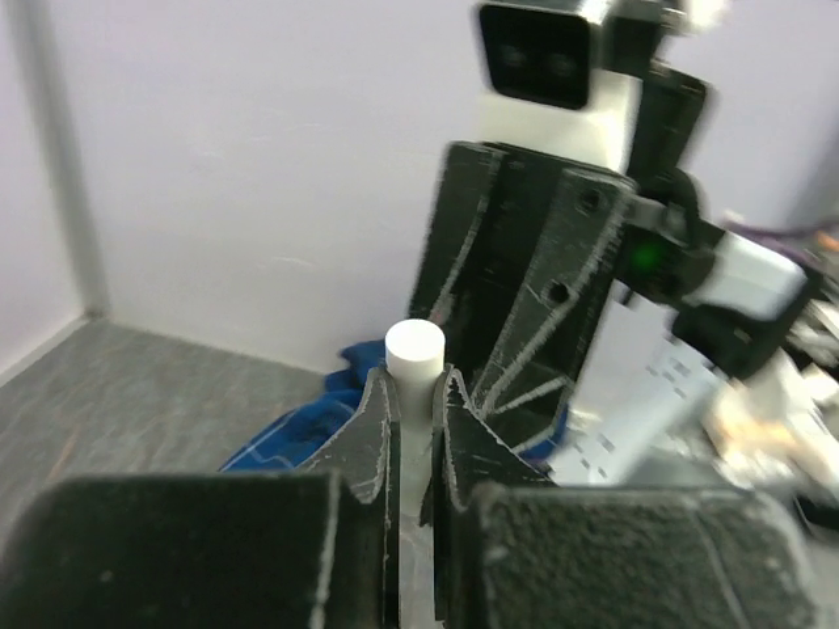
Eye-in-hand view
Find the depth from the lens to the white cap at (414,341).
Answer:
0.133 m
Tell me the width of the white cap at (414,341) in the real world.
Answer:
0.015 m
